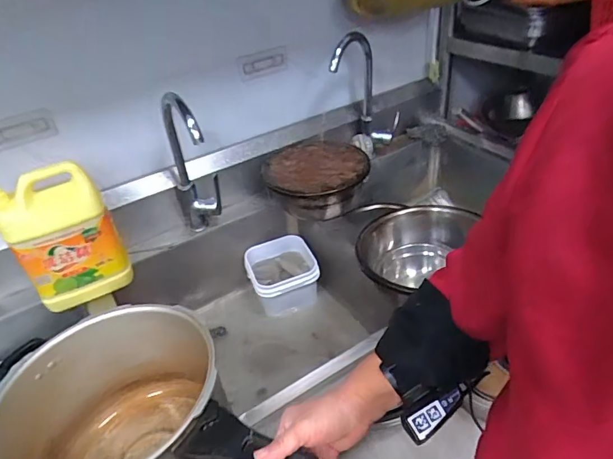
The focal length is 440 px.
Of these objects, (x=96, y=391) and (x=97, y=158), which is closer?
(x=96, y=391)

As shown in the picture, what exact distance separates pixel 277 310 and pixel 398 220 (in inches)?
17.52

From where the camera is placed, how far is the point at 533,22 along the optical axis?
1169 millimetres

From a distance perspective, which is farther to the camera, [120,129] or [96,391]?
[120,129]

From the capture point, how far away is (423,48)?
1.450m

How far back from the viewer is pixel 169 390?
0.732 m

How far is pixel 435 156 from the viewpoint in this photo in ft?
4.722

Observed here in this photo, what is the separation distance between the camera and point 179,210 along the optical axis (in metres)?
1.155

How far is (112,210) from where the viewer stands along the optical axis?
1069mm

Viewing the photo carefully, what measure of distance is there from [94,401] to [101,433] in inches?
2.02

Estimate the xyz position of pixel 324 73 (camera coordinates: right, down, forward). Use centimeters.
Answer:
(5.1, -45.4, 127.0)

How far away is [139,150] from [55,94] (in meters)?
0.237

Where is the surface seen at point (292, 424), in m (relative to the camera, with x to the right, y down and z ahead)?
(-0.015, 0.204, 0.457)

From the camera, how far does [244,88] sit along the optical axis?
116.4cm

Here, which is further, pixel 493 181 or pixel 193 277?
pixel 493 181

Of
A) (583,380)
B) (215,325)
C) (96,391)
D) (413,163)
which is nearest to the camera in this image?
(583,380)

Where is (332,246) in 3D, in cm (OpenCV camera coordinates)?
(7.1, 4.5, 118.8)

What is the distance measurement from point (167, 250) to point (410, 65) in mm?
984

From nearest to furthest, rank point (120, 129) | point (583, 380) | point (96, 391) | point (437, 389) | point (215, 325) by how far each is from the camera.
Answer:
point (583, 380) → point (437, 389) → point (96, 391) → point (120, 129) → point (215, 325)

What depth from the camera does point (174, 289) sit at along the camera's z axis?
3.823 ft

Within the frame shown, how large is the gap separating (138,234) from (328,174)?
0.506m

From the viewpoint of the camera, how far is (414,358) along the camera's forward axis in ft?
1.447

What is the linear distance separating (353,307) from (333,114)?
59.3 cm
